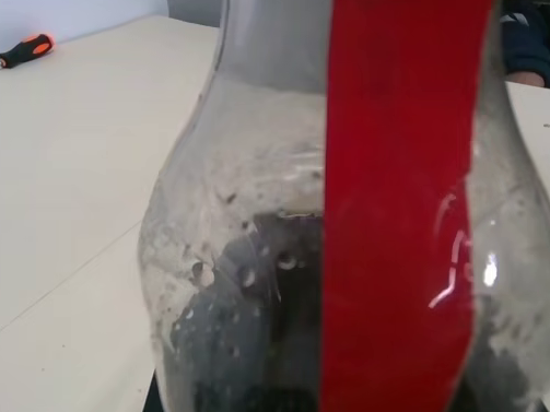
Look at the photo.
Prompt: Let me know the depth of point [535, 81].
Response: ~31.7 in.

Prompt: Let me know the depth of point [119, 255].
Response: ~11.4 in.

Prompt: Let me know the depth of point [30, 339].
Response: ~9.3 in.

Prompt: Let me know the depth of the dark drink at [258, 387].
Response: ~2.9 in.

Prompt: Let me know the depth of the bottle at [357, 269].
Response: ~3.0 in.

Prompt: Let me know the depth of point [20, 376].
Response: ~8.5 in.

